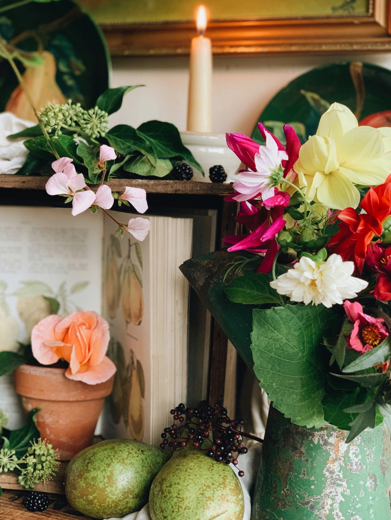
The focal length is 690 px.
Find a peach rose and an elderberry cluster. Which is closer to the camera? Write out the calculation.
Peach rose: at (75, 344), depth ≈ 64.5 cm
Elderberry cluster: at (206, 432), depth ≈ 56.5 cm
Compare the depths: 56.5 < 64.5
Closer: elderberry cluster
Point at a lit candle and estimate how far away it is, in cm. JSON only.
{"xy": [200, 79], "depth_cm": 72.3}
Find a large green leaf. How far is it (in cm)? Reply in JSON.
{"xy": [292, 359], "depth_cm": 50.1}
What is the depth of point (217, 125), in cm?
83.3
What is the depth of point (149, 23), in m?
0.81
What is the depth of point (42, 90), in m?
0.83
